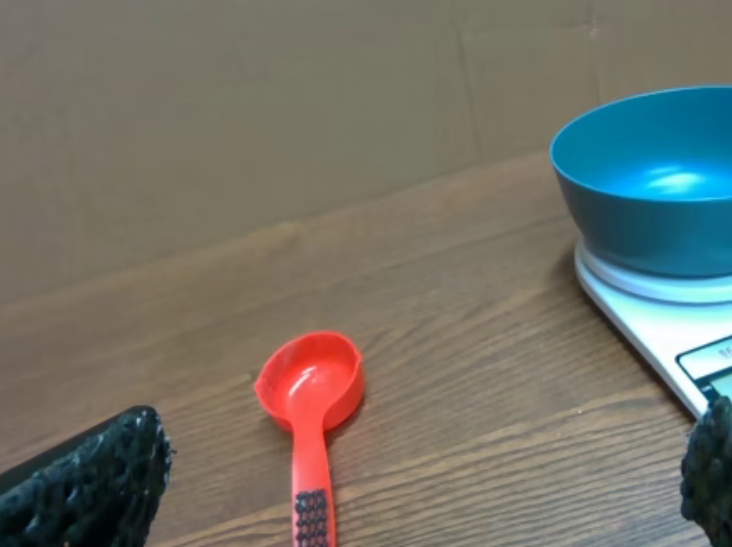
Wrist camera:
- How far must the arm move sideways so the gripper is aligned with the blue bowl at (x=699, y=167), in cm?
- I'd say 19.1 centimeters right.
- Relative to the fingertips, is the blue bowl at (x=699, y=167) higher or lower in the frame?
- The blue bowl at (x=699, y=167) is higher in the frame.
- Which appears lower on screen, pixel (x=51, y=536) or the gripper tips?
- Pixel (x=51, y=536) is lower in the photo.
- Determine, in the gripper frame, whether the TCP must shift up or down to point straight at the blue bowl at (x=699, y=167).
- In the end effector's frame, pointing straight at the blue bowl at (x=699, y=167) requires the gripper to move down.
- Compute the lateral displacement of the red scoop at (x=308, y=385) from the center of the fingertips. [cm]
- Roughly 8.1 centimeters left for the red scoop at (x=308, y=385).
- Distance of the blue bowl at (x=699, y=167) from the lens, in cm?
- Around 39.7 centimeters.
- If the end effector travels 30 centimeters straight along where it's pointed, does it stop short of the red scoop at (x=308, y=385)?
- No
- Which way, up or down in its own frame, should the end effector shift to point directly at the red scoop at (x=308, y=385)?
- In the gripper's own frame, the vertical direction toward the red scoop at (x=308, y=385) is down.
